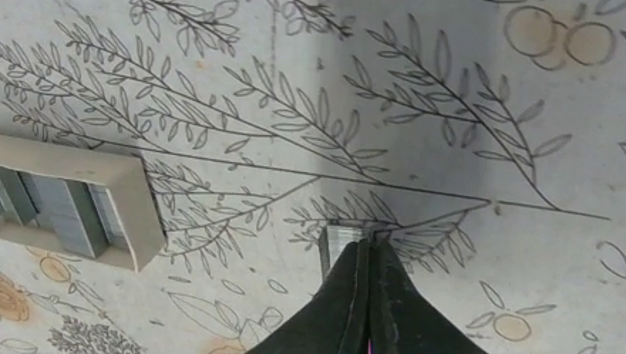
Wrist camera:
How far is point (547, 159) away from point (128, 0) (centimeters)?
9.6 centimeters
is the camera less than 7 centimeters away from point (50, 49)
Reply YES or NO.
NO
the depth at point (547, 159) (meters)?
0.120 meters
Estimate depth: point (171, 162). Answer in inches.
6.4 inches
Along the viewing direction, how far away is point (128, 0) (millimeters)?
139 millimeters
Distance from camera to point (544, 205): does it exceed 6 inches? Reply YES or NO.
NO
